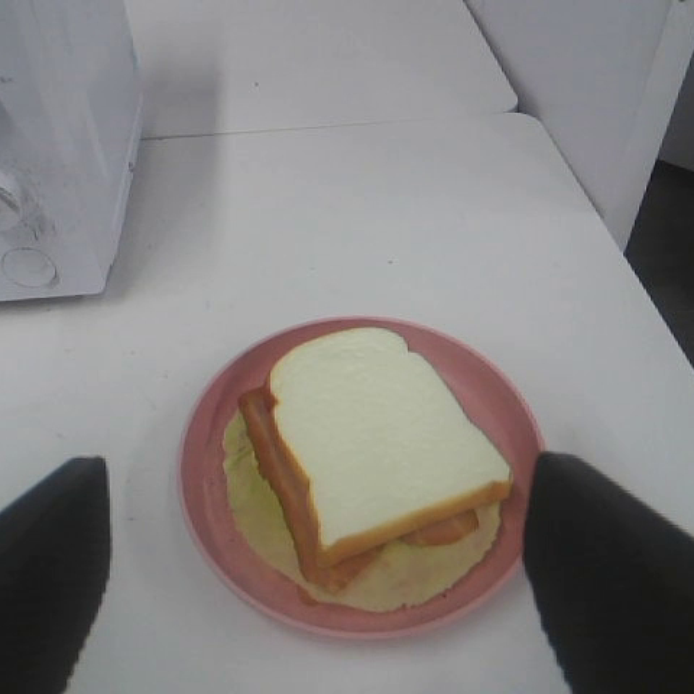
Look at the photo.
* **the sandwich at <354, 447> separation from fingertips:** 27 centimeters
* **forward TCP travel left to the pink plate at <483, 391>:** 30 centimeters
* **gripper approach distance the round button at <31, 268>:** 39 centimeters
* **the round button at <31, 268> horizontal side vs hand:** left
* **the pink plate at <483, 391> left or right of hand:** right
